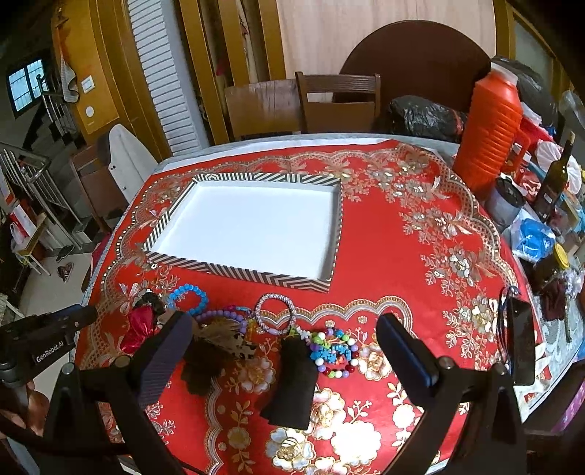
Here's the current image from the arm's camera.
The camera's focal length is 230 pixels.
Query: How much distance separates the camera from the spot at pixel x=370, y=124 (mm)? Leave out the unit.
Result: 894
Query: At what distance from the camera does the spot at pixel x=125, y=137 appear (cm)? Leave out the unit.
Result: 72.1
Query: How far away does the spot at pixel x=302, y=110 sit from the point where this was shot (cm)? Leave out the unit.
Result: 85.8
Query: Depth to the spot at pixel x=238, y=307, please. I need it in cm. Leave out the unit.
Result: 29.4
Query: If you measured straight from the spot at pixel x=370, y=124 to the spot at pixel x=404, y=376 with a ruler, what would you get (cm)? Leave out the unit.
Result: 111.3
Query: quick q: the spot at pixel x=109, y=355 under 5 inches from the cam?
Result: no
